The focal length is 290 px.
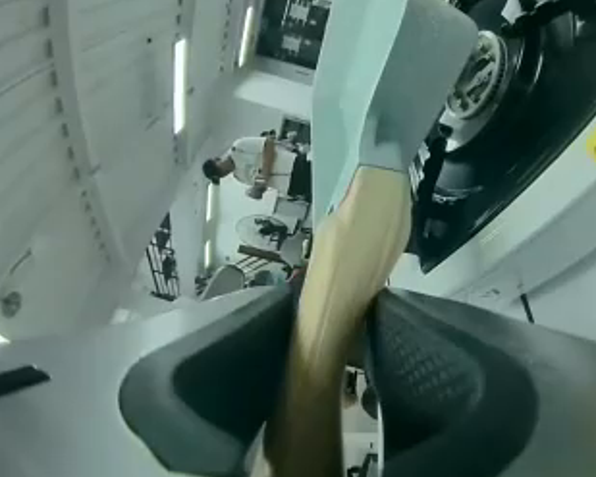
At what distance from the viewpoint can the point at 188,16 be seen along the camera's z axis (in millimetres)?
3057

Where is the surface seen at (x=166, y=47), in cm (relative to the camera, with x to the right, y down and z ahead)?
(-182.7, -237.7, 314.0)

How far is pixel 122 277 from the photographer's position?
3.864m

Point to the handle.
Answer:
[321,304]

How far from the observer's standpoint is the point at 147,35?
2641mm

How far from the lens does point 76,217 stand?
2.791 meters

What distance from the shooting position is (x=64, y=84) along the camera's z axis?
5.910ft

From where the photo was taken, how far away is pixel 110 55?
2.251 m

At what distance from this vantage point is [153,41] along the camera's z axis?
2.805 metres

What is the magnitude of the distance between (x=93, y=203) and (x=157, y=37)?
2.096 m

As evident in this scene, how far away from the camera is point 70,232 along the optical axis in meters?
2.779

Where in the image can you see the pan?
(382, 60)

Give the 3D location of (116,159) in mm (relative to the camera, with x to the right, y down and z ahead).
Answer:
(-2212, -824, 3191)
